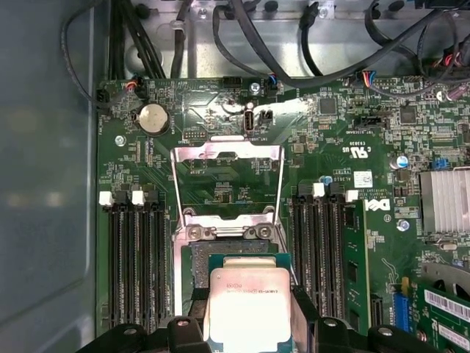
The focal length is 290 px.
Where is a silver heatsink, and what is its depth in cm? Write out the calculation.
Location: (444, 189)
Edges: (445, 170), (445, 232)
Span in pixels = 232 - 170 = 62 px
True span: about 4.0 cm
Distance from the camera = focal length * true span / span in pixels = 290 * 4.0 / 62 = 18.7 cm
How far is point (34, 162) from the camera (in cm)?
14.0
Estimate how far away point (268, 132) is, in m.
0.205
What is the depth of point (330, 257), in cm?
19.5
